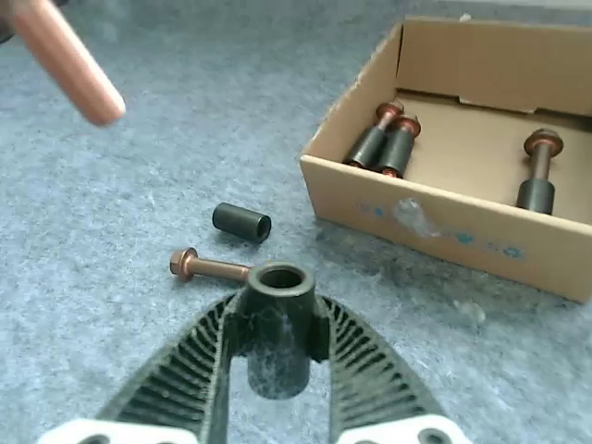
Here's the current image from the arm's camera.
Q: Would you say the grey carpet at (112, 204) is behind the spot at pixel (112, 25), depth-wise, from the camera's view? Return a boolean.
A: false
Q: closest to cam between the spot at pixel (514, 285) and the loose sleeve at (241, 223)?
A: the spot at pixel (514, 285)
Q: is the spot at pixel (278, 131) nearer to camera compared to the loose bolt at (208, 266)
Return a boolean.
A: false
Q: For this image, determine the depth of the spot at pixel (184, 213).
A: ~0.290 m
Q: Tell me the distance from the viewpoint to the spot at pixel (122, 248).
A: ~0.280 m
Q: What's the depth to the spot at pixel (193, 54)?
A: ~0.433 m
